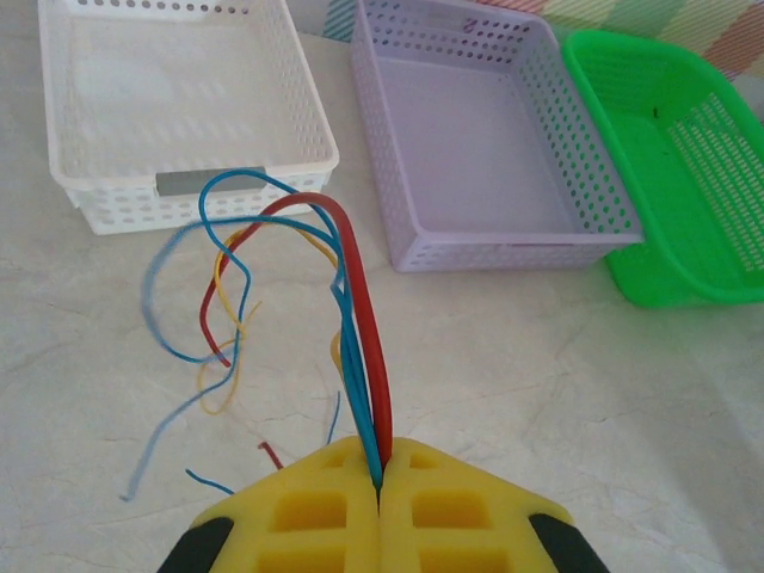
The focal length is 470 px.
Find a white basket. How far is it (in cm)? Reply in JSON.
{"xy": [179, 92], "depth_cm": 47.6}
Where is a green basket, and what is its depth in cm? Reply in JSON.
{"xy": [683, 137], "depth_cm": 65.7}
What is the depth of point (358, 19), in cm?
50.3
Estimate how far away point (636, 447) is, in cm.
44.1
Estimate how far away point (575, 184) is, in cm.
54.3
